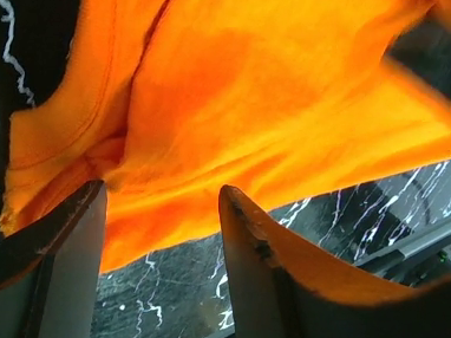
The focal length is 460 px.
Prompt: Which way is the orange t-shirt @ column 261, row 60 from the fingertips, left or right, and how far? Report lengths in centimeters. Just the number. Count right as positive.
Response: +3.6

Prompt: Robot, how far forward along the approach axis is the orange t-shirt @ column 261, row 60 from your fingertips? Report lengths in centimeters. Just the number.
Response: 4.9

